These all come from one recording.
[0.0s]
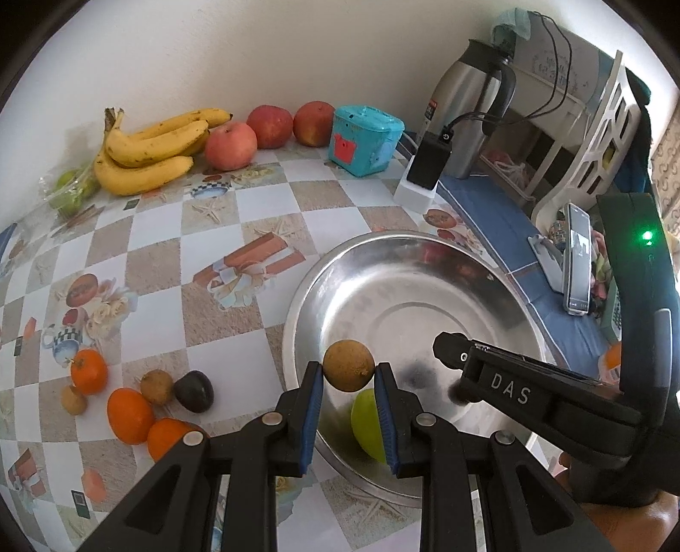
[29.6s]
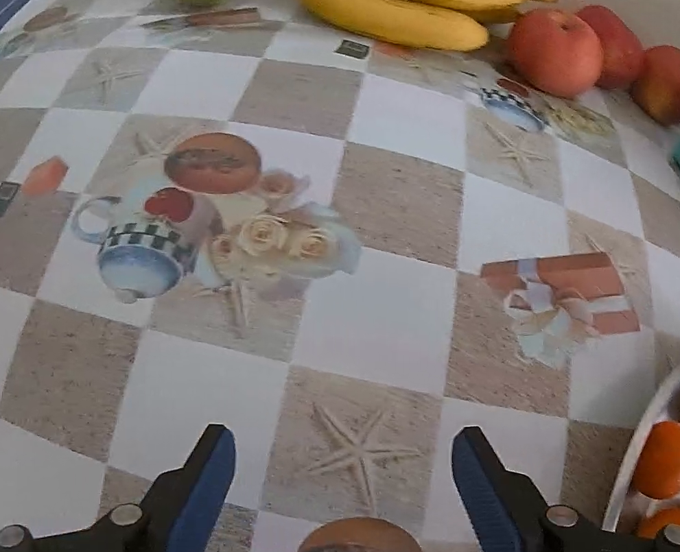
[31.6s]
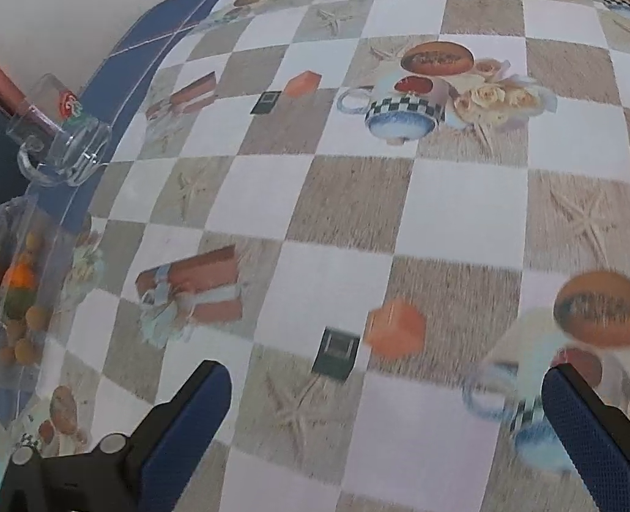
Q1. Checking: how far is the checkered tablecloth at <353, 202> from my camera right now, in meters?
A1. 0.214 m.

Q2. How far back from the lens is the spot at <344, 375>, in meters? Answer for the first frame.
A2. 0.110 m.

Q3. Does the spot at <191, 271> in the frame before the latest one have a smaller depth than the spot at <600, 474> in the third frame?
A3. No.

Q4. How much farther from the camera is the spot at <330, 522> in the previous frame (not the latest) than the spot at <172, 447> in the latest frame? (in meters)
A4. 0.067 m.

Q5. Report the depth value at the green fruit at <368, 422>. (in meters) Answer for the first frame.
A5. 0.142 m.

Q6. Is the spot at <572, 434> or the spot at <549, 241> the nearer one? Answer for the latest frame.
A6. The spot at <572, 434>.

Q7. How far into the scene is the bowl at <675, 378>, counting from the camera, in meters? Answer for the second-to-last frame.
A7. 0.151 m.

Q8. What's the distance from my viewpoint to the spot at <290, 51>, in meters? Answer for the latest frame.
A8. 0.296 m.

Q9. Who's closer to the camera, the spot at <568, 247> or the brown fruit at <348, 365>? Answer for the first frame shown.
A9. The brown fruit at <348, 365>.

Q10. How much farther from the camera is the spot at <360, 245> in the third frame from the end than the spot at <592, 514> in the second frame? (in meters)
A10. 0.073 m.

